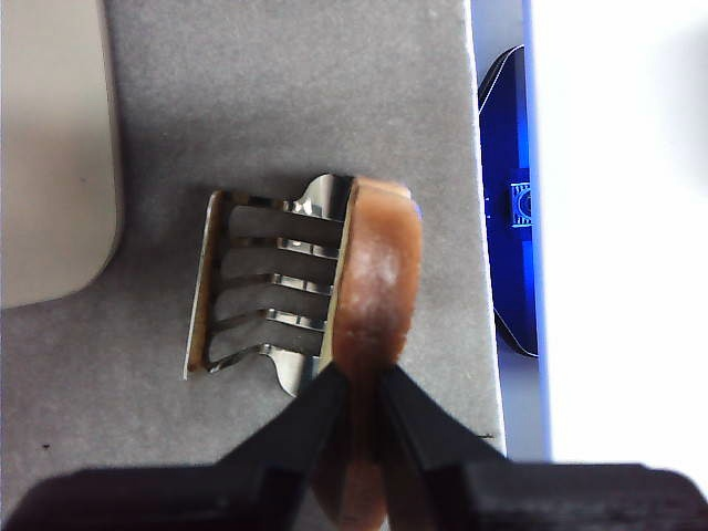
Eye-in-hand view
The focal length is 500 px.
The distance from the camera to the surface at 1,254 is 0.221 metres.
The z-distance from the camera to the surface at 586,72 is 0.246 metres.
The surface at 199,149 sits 0.264 metres from the camera.
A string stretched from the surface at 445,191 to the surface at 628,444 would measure 0.154 metres.
